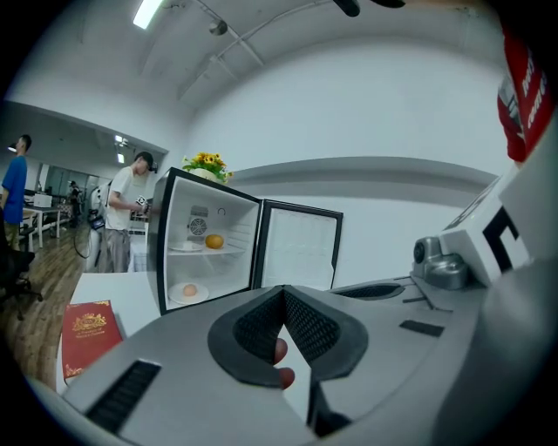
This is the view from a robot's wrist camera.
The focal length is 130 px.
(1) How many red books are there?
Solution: There is one red book.
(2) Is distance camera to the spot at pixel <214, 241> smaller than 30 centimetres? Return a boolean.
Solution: False
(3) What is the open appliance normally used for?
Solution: It is a small fridge, normally used for keeping food and drinks cold.
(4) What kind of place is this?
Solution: It is a large indoor room with white walls and a wooden-looking floor, like a workspace or lab.
